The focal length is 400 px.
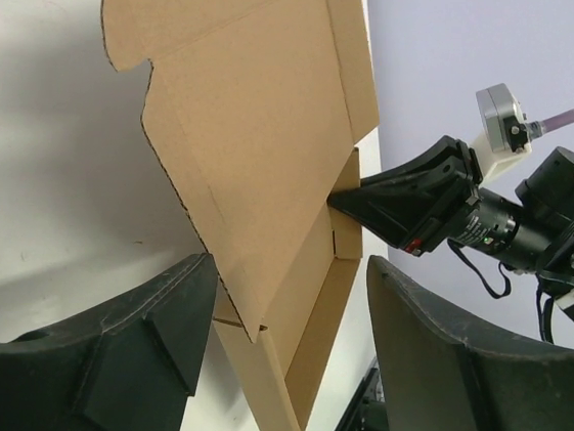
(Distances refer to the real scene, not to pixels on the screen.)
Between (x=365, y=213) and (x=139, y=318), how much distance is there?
31.3 centimetres

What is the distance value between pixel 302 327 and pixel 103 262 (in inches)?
7.50

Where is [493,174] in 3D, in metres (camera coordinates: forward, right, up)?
(0.323, 0.171, 0.034)

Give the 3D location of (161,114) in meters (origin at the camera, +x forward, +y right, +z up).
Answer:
(0.139, -0.043, 0.035)

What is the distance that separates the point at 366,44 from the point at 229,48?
0.16m

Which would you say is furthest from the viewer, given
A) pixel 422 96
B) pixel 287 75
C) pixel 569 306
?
pixel 422 96

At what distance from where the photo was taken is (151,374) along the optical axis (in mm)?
90

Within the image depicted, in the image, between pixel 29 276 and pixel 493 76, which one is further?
pixel 493 76

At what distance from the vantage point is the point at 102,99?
0.23m

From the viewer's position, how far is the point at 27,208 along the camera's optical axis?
0.611ft

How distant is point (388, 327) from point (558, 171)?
0.29 m

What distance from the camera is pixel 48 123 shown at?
0.649 ft

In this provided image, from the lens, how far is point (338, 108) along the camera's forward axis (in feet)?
1.01

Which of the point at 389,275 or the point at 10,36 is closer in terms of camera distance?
the point at 389,275

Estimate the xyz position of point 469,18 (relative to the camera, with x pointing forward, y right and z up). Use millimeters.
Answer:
(699, 326, 352)

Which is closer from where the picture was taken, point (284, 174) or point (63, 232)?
point (63, 232)

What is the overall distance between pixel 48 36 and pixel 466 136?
2.286ft

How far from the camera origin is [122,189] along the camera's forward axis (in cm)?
23.5

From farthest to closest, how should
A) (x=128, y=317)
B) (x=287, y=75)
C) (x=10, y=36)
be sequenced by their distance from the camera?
(x=287, y=75), (x=10, y=36), (x=128, y=317)

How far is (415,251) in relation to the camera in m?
0.37

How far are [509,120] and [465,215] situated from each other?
84 mm

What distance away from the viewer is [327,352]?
34.3 cm

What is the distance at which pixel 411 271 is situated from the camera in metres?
0.81
